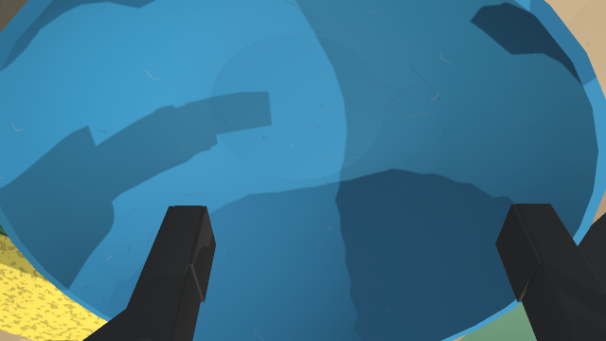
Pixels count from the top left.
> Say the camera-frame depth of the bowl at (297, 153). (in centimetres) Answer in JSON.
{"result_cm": 19.3}
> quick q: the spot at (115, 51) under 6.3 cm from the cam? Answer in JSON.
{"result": false}
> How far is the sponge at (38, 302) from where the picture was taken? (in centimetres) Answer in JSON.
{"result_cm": 23.5}
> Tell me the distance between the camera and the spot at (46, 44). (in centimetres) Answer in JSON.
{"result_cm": 11.1}
